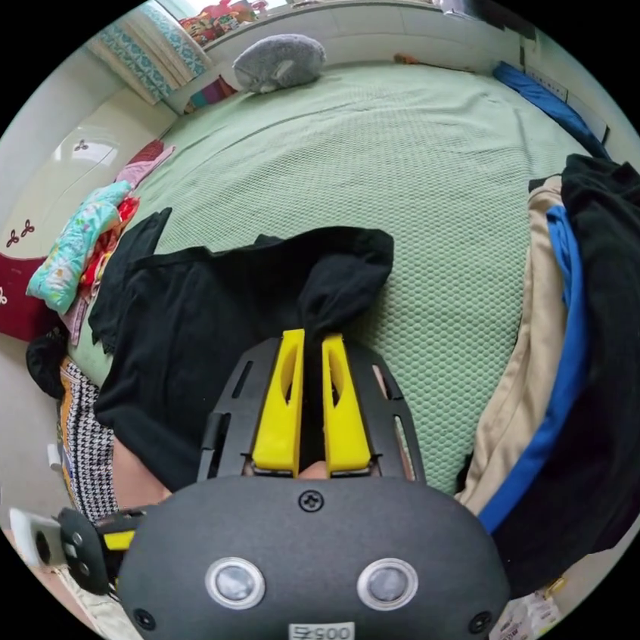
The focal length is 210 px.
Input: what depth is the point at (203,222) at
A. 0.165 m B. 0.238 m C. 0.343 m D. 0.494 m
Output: C. 0.343 m
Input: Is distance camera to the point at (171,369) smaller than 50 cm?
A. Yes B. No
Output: A. Yes
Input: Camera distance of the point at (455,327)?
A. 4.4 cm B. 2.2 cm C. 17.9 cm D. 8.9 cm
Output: C. 17.9 cm
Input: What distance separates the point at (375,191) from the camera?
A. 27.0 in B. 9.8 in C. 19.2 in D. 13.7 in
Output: B. 9.8 in
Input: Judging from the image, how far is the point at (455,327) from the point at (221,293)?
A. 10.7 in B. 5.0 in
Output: A. 10.7 in
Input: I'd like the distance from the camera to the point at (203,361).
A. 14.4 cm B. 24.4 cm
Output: B. 24.4 cm
